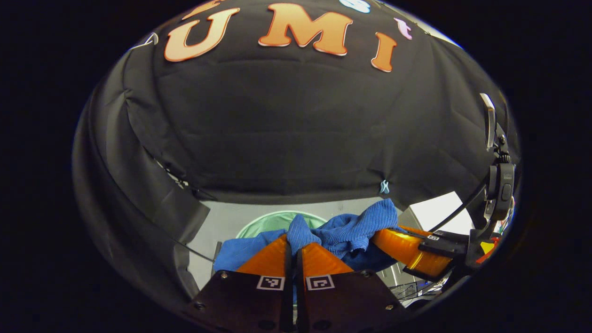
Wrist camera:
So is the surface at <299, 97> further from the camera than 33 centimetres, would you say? Yes.
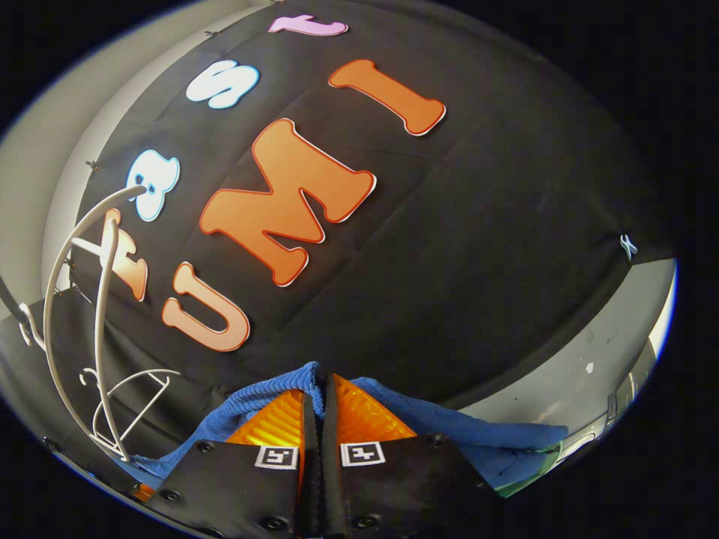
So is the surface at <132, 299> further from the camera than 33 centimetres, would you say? Yes.
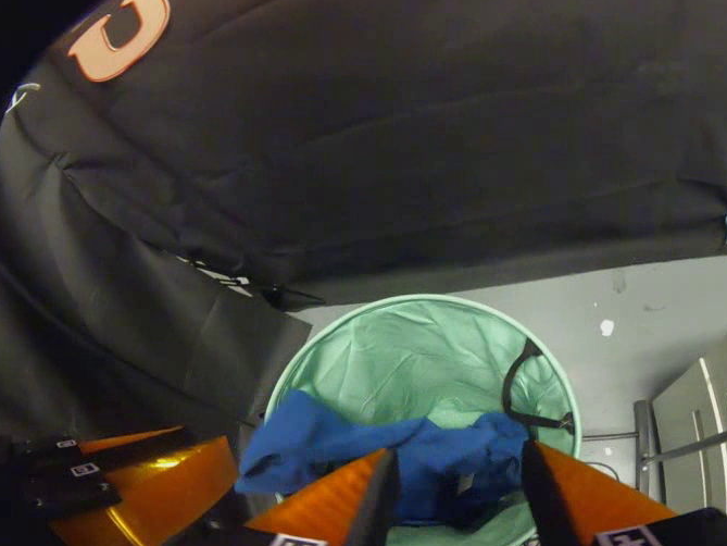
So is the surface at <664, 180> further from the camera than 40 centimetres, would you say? Yes.
